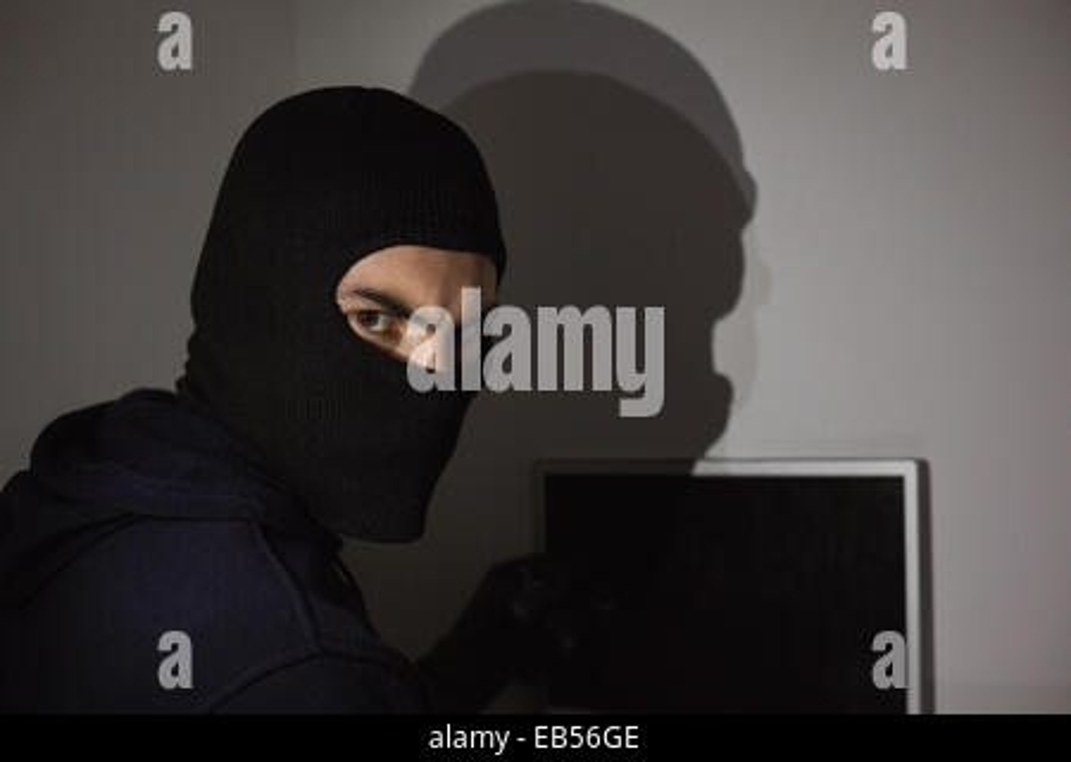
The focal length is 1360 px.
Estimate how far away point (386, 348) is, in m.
0.904
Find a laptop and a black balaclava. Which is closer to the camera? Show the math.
Laptop: pixel (741, 584), depth ≈ 111.6 cm
Black balaclava: pixel (296, 320), depth ≈ 88.0 cm
Compare the depths: 88.0 < 111.6
Closer: black balaclava
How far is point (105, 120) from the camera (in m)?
1.031
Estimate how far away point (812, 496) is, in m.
1.090
